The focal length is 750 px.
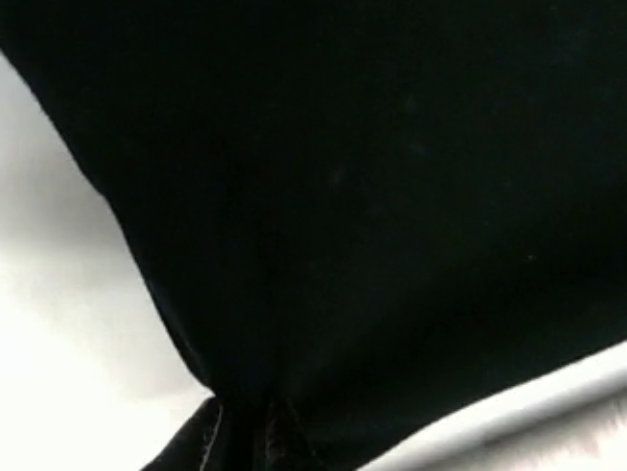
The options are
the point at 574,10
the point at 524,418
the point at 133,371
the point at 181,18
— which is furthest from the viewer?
the point at 524,418

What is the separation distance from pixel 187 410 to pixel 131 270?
4.9cm

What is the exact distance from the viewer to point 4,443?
0.573 feet

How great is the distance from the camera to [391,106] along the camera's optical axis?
13.6 centimetres

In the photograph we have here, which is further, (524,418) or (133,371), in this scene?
(524,418)

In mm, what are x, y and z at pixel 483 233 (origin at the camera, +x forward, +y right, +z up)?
(160, 35, 0)

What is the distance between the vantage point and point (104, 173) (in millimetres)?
122

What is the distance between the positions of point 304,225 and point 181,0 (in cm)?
4.6

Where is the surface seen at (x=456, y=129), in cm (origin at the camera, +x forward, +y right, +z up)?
(14.4, 2.6, 1.9)

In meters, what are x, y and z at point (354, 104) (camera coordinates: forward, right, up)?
(0.132, 0.007, 0.022)

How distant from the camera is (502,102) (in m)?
0.144

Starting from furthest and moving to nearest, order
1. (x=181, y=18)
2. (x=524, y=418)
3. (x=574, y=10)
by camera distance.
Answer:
(x=524, y=418) > (x=574, y=10) > (x=181, y=18)

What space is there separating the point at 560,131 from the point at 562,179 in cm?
1.2

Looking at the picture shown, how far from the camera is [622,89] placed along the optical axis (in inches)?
6.04

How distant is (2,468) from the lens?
0.179m

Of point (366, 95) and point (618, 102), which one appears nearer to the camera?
point (366, 95)

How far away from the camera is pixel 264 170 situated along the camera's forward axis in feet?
0.432

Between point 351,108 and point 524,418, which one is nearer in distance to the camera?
point 351,108

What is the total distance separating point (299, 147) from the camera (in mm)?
132

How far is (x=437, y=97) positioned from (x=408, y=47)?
0.040ft

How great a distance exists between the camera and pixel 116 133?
11.8cm

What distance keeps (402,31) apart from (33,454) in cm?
13.3

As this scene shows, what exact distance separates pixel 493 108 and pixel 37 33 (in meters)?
0.081
